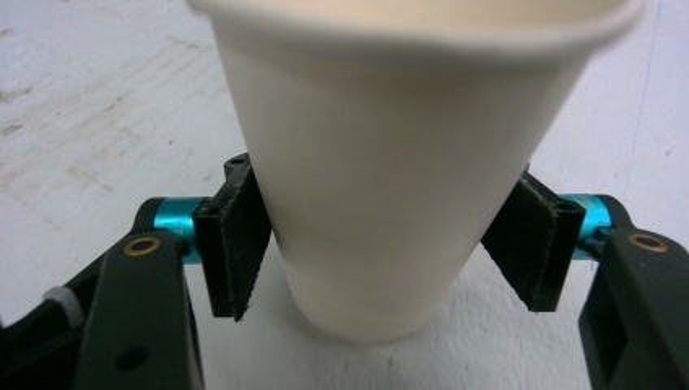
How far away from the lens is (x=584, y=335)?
0.243ft

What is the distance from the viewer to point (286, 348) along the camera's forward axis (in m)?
0.110

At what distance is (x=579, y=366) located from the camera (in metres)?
0.105

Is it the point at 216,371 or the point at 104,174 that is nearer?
the point at 216,371

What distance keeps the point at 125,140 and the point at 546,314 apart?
18.9cm

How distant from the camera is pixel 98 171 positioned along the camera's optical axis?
6.12 inches

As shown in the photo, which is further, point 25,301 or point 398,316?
point 25,301

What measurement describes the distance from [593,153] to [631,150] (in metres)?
0.017

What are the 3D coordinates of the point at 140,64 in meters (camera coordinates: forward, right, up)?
(0.203, -0.118, 0.076)

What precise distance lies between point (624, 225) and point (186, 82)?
0.654 ft

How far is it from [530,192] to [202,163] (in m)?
0.131

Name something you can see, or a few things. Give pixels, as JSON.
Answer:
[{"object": "white paper cup", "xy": [390, 163]}]

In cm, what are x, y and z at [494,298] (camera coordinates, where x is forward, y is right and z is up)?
(11.8, 5.1, -3.5)

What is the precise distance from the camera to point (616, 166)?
0.150 m

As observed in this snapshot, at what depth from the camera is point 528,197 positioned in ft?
0.266

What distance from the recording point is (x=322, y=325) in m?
0.112

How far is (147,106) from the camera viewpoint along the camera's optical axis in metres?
0.181

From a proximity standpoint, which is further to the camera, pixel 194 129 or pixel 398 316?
pixel 194 129
